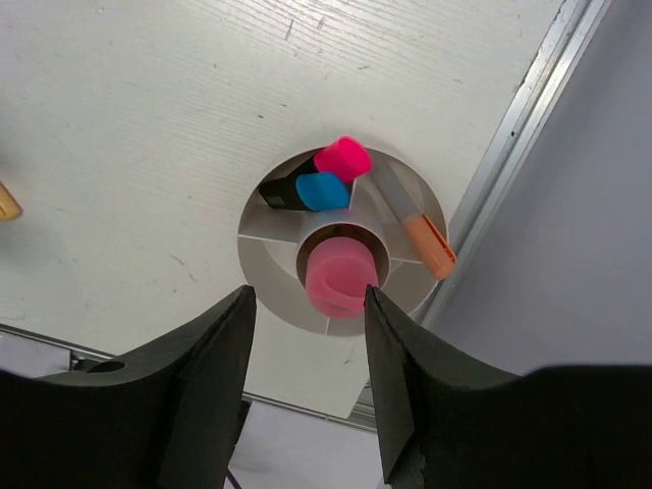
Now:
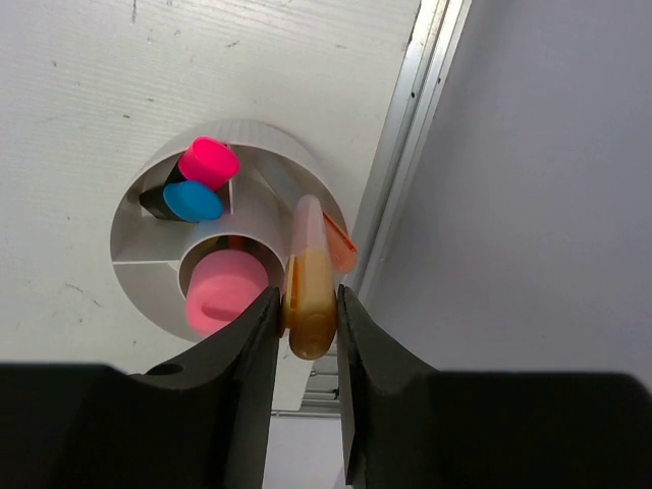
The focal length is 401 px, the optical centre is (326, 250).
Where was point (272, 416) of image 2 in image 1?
[318, 417]
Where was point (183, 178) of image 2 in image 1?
[316, 170]
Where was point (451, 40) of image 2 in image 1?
[558, 88]
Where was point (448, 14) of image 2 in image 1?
[560, 65]
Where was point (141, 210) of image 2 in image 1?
[258, 198]
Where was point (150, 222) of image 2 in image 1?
[264, 210]
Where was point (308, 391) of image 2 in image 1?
[359, 403]
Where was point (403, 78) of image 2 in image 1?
[508, 117]
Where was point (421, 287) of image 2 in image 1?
[493, 314]
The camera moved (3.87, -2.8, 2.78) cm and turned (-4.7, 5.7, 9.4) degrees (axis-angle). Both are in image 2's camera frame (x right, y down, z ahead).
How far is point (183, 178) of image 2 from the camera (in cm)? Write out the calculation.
Same point in image 1: (316, 170)
Lens distortion: small
Corrected for the turn = (316, 170) rotated by (4.7, -5.7, -9.4) degrees = (259, 140)
Shift in x = 259 - 183 = 76 px
Pixels from centre = 259 - 326 = -67 px
Depth = (focal length · move right - pixels from centre · move ahead) / shift = (401 · 3.87 - (-67) · 2.78) / 76 = (1551.87 - (-186.26)) / 76 = 1738.13 / 76 = 22.9 cm
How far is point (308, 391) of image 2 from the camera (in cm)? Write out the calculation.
Same point in image 1: (359, 403)
Lens distortion: small
Corrected for the turn = (359, 403) rotated by (4.7, -5.7, -9.4) degrees = (340, 362)
Shift in x = 340 - 308 = 32 px
Pixels from centre = 340 - 326 = 14 px
Depth = (focal length · move right - pixels from centre · move ahead) / shift = (401 · 3.87 - 14 · 2.78) / 32 = (1551.87 - 38.92) / 32 = 1512.95 / 32 = 47.3 cm
